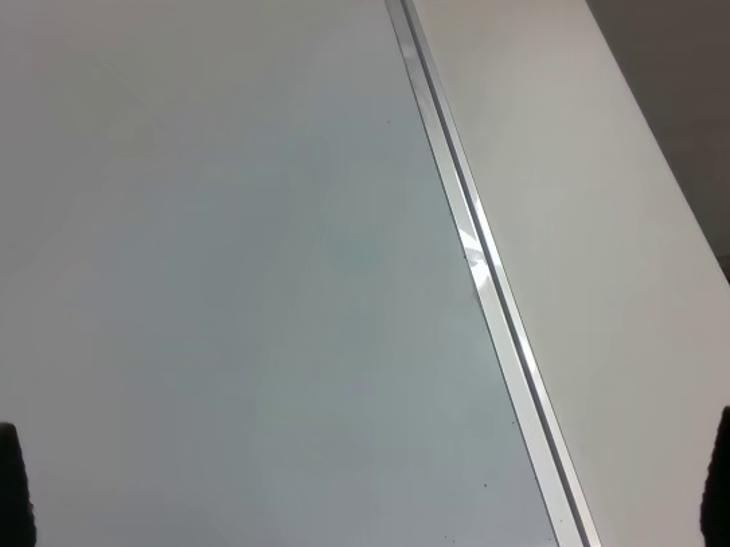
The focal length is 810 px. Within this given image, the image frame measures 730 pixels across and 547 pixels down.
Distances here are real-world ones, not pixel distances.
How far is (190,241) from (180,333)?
6.0cm

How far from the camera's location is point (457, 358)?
409mm

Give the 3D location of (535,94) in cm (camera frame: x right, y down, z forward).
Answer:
(10.9, -11.4, 52.6)

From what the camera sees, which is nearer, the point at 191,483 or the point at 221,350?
the point at 191,483

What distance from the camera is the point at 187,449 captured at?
1.224ft

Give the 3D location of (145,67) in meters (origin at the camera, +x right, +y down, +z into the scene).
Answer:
(-0.143, -0.134, 0.530)

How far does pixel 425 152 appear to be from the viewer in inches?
19.37

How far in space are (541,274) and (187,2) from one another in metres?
0.319

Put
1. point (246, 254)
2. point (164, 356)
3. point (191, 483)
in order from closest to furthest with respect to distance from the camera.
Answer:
point (191, 483)
point (164, 356)
point (246, 254)

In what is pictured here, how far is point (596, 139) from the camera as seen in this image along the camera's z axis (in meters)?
0.503

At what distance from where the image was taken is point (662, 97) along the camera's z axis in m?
1.000

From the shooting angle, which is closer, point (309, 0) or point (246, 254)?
point (246, 254)

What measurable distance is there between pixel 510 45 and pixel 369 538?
1.148 feet

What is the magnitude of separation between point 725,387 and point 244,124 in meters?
0.307

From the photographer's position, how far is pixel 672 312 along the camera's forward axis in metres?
0.429

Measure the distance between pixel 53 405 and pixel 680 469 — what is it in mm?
295

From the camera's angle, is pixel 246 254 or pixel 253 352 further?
pixel 246 254

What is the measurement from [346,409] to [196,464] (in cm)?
7.4

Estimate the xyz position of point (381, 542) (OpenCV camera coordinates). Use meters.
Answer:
(0.007, 0.117, 0.352)

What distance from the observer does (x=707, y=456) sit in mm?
380

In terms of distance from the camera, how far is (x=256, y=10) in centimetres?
57.0

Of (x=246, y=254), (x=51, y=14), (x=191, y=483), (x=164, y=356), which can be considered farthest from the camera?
(x=51, y=14)

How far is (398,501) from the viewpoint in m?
0.363
